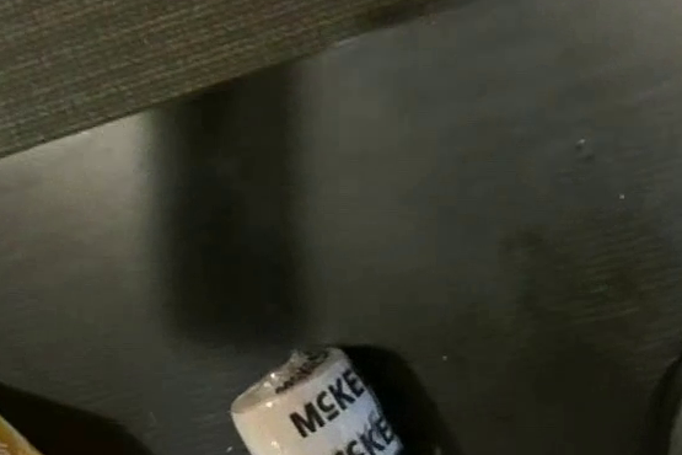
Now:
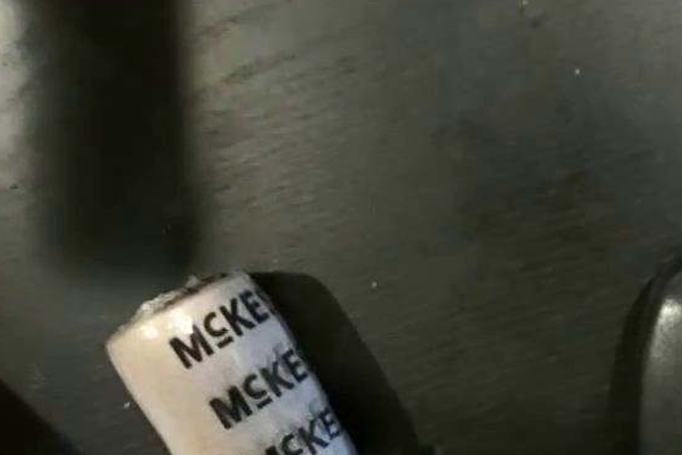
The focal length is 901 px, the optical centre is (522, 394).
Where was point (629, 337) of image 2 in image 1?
[656, 408]
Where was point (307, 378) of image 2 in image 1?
[393, 440]
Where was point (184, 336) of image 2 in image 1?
[302, 411]
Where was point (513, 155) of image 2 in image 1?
[565, 259]
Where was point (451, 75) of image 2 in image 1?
[518, 194]
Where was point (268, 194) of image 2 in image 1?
[359, 283]
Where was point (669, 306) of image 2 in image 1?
out of view
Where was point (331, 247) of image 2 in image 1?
[410, 327]
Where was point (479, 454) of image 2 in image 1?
out of view
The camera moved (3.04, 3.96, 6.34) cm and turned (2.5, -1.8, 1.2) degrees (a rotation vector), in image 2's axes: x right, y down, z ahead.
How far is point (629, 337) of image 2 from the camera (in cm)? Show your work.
Match in image 1: (656, 408)
Lens distortion: small
Without the rotation = (656, 408) rotated by (-2.5, 1.8, -1.2) degrees = (686, 444)
Parallax in y = 444 - 337 = 107 px
Pixels from centre = 444 - 394 = 50 px
Depth = (focal length * move down - pixels from centre * move ahead) / parallax = (901 * 3.96 - 50 * 6.34) / 107 = (3567.96 - 317) / 107 = 3250.96 / 107 = 30.4 cm
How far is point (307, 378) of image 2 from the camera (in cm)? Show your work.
Match in image 1: (393, 440)
Lens distortion: small
Without the rotation = (393, 440) rotated by (-2.5, 1.8, -1.2) degrees = (423, 482)
Parallax in x = 423 - 307 = 116 px
Pixels from centre = 423 - 522 = -99 px
Depth = (focal length * move right - pixels from centre * move ahead) / parallax = (901 * 3.04 - (-99) * 6.34) / 116 = (2739.04 - (-627.66)) / 116 = 3366.7 / 116 = 29.0 cm
